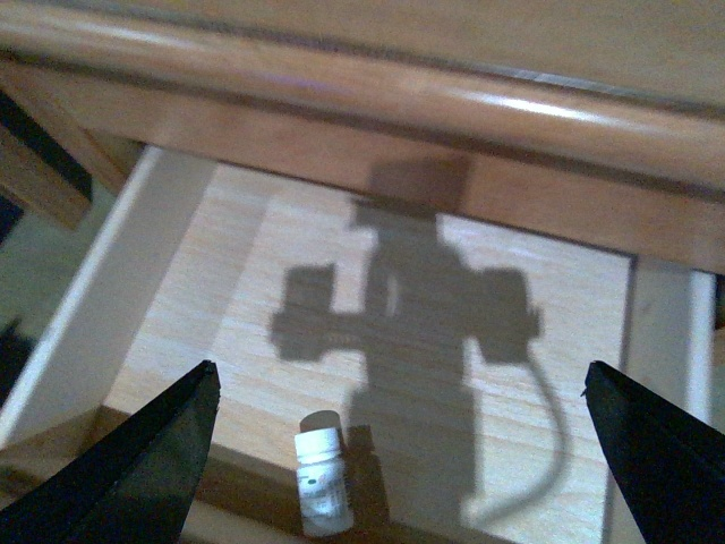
Does reaching the medicine bottle mean moving the hand left or right? left
Please tell me the depth of the medicine bottle as seen from the camera. 10.2 in
Find how much the medicine bottle is above or below the end effector axis, per the wrist camera. 6.5 in down
